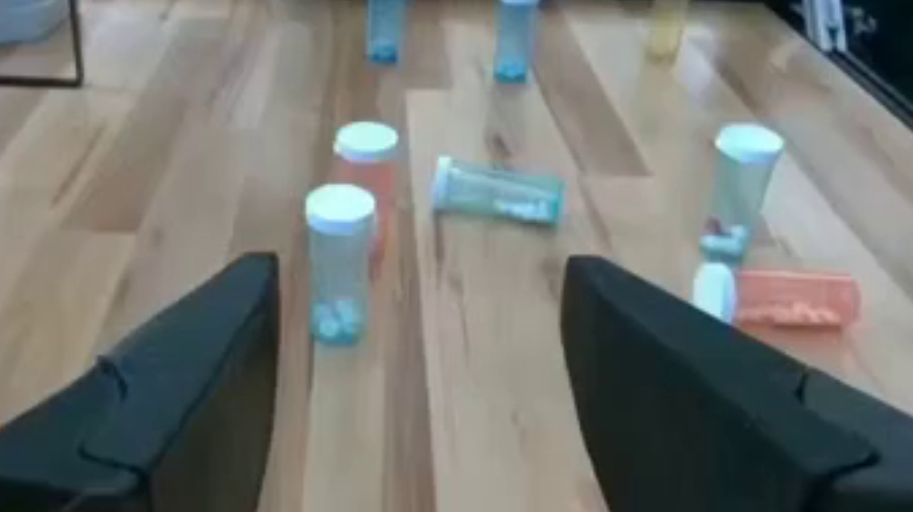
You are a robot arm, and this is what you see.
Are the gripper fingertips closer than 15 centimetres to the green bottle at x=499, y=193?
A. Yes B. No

B. No

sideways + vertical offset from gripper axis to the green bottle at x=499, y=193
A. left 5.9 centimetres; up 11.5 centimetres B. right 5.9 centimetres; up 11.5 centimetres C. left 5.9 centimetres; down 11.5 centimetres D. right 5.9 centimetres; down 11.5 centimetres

D. right 5.9 centimetres; down 11.5 centimetres

